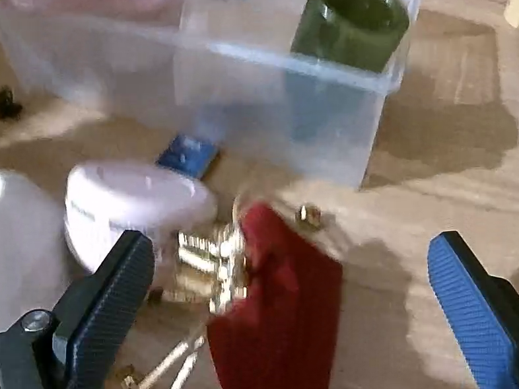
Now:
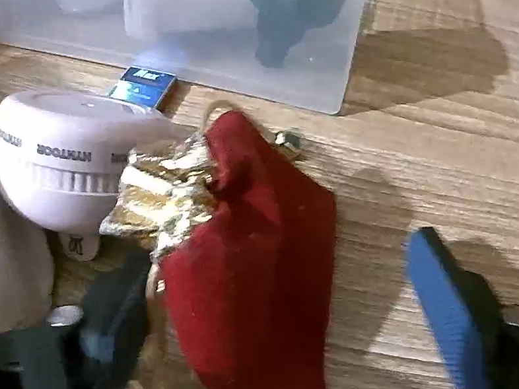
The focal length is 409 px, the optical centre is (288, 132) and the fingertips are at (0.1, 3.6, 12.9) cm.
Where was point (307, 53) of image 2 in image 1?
[334, 130]
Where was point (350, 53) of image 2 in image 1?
[373, 134]
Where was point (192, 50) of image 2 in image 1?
[233, 122]
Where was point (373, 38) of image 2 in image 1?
[395, 113]
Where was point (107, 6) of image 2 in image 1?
[156, 73]
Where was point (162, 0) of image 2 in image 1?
[207, 83]
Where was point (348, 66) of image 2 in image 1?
[370, 144]
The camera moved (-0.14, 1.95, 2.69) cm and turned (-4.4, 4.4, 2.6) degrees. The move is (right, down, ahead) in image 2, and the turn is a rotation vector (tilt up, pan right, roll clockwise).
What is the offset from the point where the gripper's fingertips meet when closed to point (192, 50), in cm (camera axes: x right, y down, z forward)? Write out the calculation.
In image 1: (233, 122)
Lens distortion: too large to triangulate
Depth ≈ 17.4 cm
Right of the camera ≈ -4.2 cm
Down from the camera ≈ -3.6 cm
From the fingertips = (right, down, depth) - fingertips = (-4.2, -3.6, 17.4) - (0.1, 3.6, 12.9) = (-4.3, -7.2, 4.5) cm
Would the fingertips close on that exact spot? no
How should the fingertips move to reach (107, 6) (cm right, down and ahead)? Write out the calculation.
In image 1: (156, 73)
Lens distortion: too large to triangulate
Depth ≈ 16.5 cm
Right of the camera ≈ -8.1 cm
Down from the camera ≈ -5.7 cm
From the fingertips = (right, down, depth) - fingertips = (-8.1, -5.7, 16.5) - (0.1, 3.6, 12.9) = (-8.2, -9.3, 3.6) cm
Would the fingertips close on that exact spot? no
